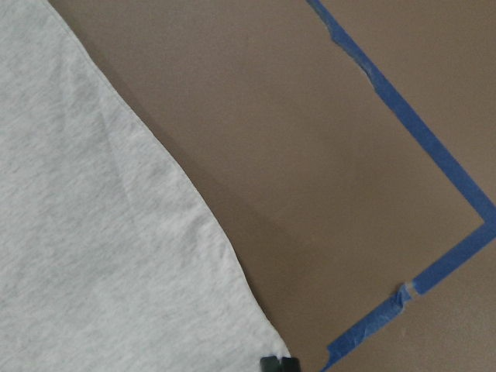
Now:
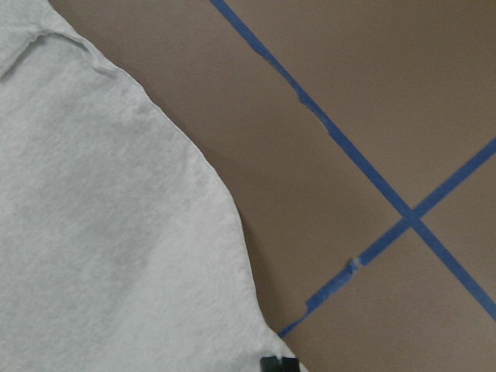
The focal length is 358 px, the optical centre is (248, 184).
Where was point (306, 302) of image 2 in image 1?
[329, 347]
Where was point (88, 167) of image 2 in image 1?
[12, 125]
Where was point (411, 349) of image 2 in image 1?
out of view
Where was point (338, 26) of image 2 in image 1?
out of view
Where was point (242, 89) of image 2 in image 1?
[247, 19]
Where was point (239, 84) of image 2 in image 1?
[243, 11]
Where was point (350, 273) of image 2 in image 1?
[399, 304]
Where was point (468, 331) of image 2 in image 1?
out of view
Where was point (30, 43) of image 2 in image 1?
out of view
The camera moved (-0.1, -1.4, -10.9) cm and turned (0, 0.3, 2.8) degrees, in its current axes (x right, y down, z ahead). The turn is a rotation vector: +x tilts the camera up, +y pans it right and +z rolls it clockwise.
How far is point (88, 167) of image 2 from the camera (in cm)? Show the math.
Same point in image 1: (12, 125)
Lens distortion: small
Without the rotation = (12, 125) rotated by (0, -0.3, -2.8) degrees = (7, 136)
Parallax in x = 7 - 88 = -81 px
Pixels from centre = 7 - 248 = -241 px
Depth = (focal length * move right - pixels from centre * move ahead) / parallax = (358 * (-0.1) - (-241) * (-10.9)) / (-81) = (-35.8 - 2626.9) / (-81) = -2662.7 / (-81) = 32.9 cm
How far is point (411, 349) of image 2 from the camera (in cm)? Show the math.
Same point in image 1: out of view, so can't triangulate
Depth ~ 30.0 cm
